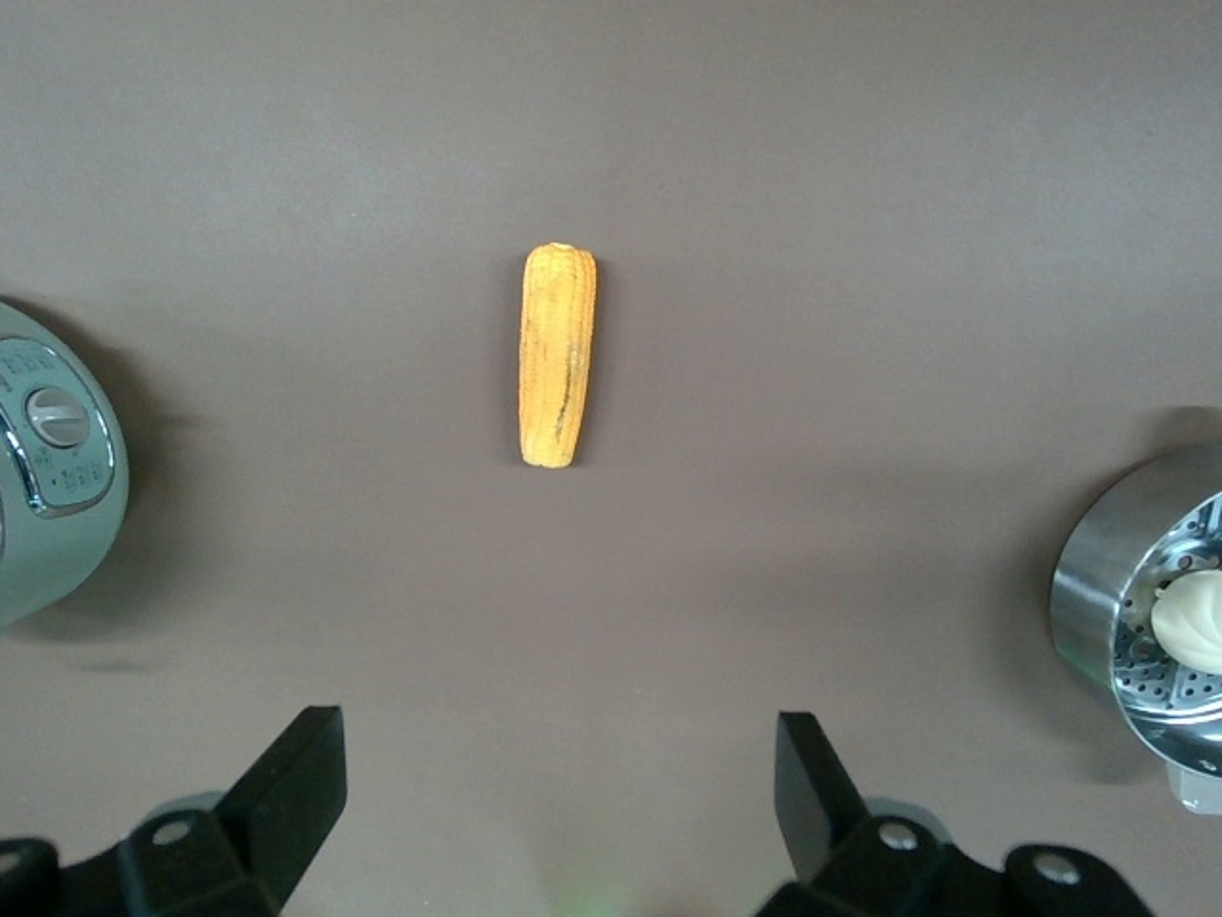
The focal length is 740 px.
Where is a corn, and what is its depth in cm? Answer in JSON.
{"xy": [556, 379], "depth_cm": 50.7}
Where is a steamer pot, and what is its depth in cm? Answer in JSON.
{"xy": [1146, 610], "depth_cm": 58.0}
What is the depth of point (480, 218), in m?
0.525
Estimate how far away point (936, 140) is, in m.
0.508
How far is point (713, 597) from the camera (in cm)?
58.8
